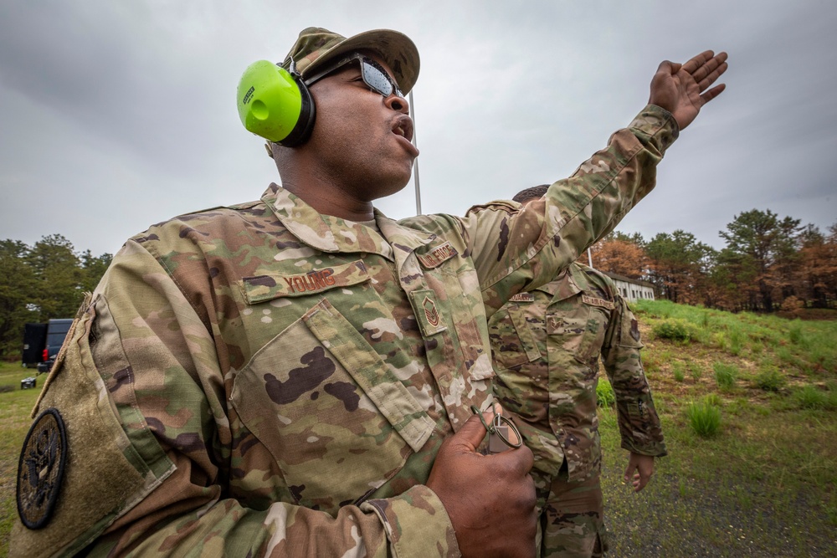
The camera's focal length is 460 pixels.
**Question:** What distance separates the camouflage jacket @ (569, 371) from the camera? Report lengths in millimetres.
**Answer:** 1198 mm.

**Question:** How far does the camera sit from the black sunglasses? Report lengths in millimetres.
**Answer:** 696 mm.

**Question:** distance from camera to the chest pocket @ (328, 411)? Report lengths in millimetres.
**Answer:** 481 mm.

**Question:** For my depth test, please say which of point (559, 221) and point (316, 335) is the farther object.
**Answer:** Point (559, 221).

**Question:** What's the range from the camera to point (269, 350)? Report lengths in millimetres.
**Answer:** 480 mm.

